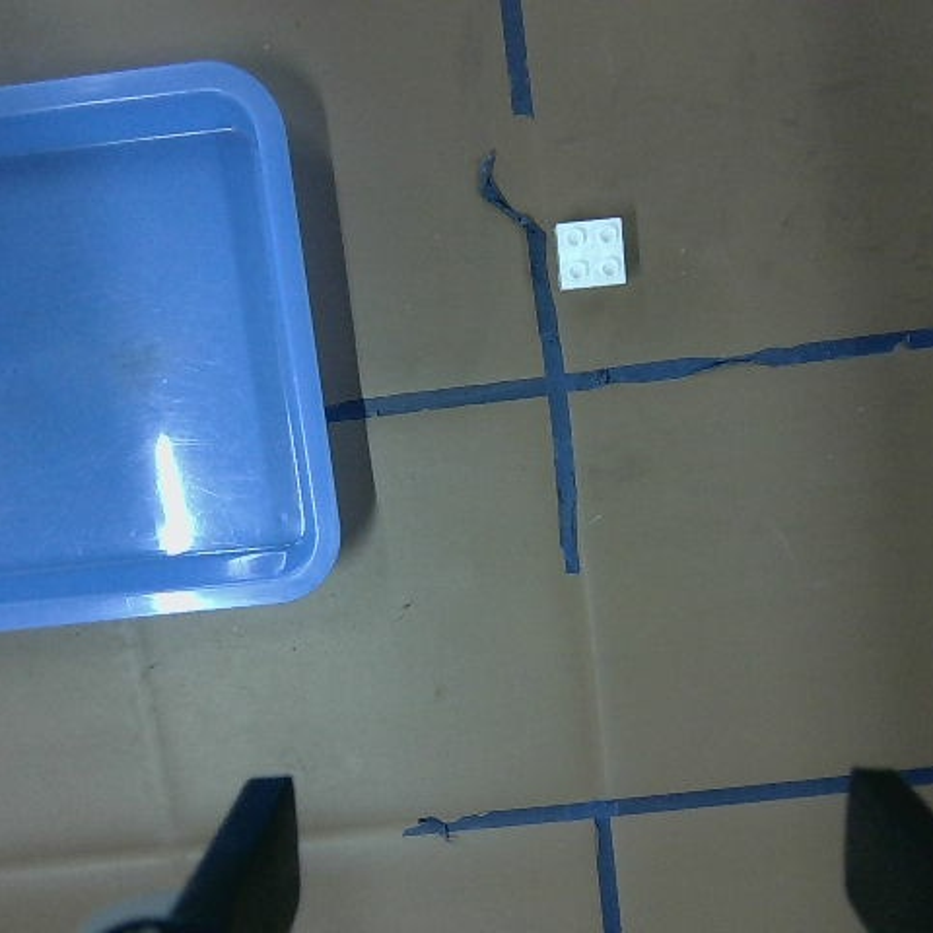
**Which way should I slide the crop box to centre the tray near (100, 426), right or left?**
left

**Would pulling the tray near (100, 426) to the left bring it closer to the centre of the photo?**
no

